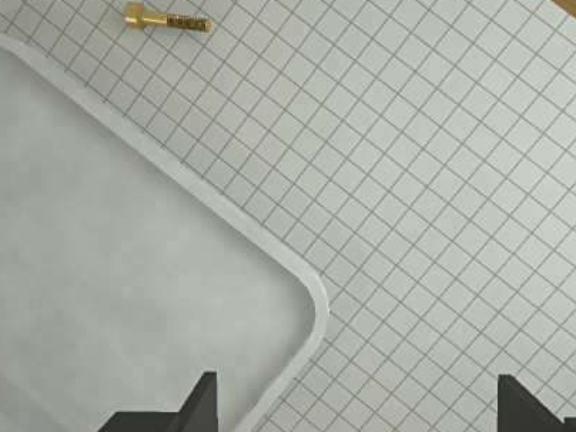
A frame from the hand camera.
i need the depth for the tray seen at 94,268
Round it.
~11 in

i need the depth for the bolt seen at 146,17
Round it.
~10 in

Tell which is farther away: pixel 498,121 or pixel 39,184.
pixel 39,184

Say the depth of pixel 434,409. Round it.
~10 in

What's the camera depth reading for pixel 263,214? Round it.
~10 in

